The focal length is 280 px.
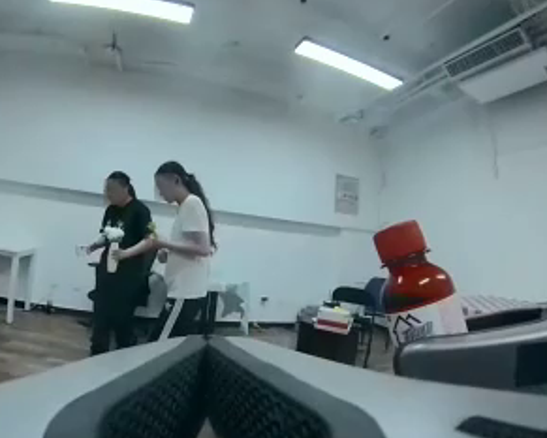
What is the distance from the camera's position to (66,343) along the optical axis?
83.32 inches

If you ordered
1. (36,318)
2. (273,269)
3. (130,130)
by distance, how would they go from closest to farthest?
(36,318) < (130,130) < (273,269)

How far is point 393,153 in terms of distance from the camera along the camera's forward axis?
466.1 cm

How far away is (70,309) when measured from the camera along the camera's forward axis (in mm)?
2776

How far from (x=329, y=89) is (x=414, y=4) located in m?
1.651

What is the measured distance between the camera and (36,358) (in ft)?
5.585

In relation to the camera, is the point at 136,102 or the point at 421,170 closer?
the point at 136,102

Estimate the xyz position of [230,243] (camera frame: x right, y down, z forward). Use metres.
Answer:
(-0.556, 0.327, 3.706)

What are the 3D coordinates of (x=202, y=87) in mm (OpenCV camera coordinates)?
(-905, -1776, 3480)

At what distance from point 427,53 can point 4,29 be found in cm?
528.3

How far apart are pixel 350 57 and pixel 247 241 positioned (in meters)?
2.506

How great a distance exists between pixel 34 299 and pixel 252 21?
4149 mm

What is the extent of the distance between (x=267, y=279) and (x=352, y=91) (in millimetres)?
2945

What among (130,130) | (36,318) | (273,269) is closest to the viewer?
(36,318)

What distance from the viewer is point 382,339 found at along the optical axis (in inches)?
157.64

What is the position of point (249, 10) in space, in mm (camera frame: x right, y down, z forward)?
(-161, -2212, 2581)

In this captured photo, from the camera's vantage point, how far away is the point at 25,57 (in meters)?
2.400

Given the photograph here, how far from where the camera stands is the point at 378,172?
15.828ft

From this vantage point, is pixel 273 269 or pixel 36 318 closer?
pixel 36 318

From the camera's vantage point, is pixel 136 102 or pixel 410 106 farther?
pixel 410 106

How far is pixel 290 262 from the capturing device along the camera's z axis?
13.448 feet

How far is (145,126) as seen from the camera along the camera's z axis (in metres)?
3.164

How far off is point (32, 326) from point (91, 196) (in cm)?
162.4
